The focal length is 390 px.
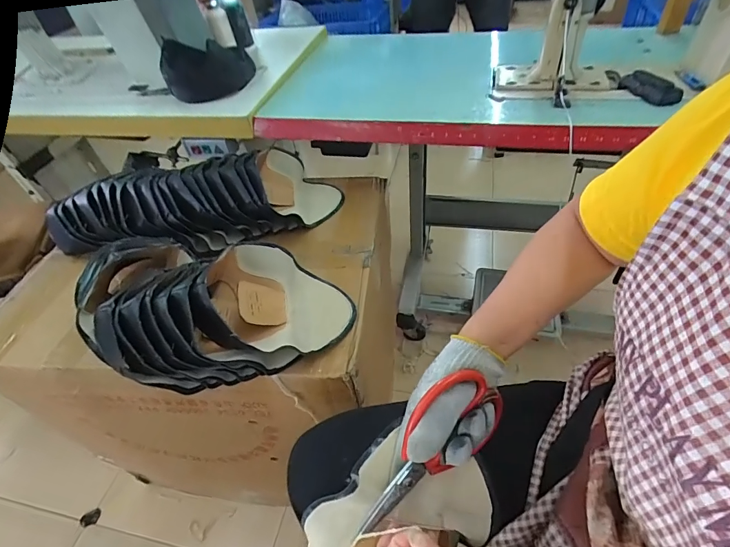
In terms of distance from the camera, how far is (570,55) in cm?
70.4

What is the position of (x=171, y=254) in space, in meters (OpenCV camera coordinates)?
(-0.319, -0.031, 0.653)

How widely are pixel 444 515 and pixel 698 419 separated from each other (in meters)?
0.259

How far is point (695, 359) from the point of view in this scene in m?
0.208

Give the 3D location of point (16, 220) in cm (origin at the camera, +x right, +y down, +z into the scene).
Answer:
(-103.0, -15.8, 117.0)

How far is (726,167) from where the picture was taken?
0.211 metres

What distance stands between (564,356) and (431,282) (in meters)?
0.482

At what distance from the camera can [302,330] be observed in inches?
21.61

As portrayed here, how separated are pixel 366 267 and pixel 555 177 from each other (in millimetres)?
769

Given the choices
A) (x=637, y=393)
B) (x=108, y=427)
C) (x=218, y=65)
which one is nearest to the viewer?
(x=637, y=393)

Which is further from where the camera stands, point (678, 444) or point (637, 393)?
point (637, 393)

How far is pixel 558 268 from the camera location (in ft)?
1.348

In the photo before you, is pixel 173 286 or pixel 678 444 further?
pixel 173 286

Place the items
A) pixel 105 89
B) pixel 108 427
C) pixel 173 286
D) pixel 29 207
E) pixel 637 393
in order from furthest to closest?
pixel 29 207 → pixel 105 89 → pixel 108 427 → pixel 173 286 → pixel 637 393

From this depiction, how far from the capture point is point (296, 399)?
563mm

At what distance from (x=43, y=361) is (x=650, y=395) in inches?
29.13

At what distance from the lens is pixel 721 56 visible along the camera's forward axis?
0.650m

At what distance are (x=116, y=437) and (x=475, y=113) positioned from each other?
2.930 feet

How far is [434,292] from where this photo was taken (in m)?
1.337

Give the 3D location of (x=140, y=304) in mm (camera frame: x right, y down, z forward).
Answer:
(-284, 40, 500)

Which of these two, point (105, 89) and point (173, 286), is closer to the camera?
point (173, 286)

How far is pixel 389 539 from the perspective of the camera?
0.338m

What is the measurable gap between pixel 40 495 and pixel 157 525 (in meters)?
0.372
